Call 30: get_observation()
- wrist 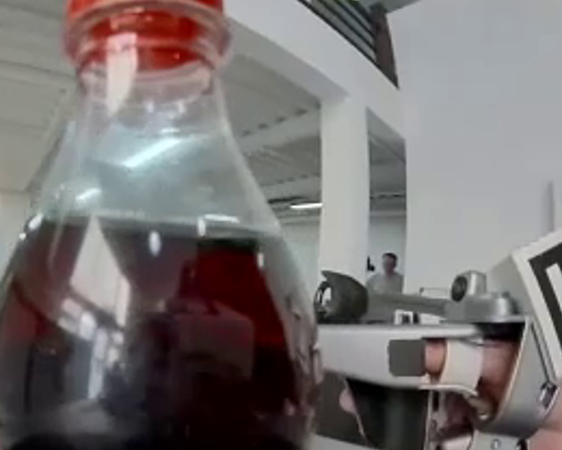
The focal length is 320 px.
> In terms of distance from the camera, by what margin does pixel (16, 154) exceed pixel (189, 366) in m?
3.10 meters.
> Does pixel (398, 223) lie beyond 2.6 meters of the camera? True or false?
True.
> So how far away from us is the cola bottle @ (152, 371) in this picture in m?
0.05 meters.
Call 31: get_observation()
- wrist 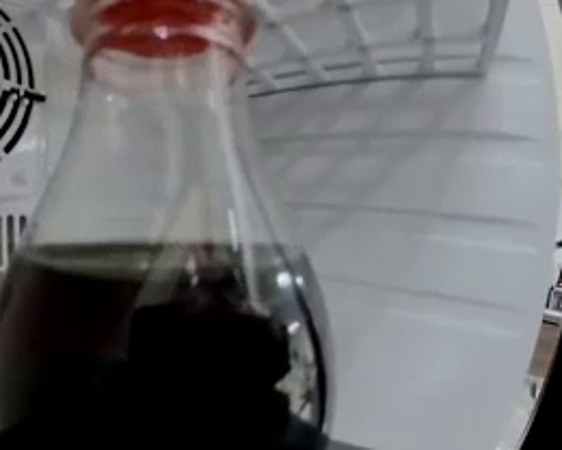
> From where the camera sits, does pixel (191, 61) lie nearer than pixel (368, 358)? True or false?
True.
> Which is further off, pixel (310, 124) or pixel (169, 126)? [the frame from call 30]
Pixel (310, 124).
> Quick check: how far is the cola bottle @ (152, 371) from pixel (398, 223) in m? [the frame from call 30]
5.08 meters.
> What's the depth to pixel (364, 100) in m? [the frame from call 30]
2.49 meters.
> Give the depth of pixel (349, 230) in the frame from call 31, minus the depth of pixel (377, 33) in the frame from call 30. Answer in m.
-2.82 meters.
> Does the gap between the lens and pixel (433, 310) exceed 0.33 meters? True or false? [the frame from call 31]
False.
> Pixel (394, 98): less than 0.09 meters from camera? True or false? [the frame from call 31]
False.
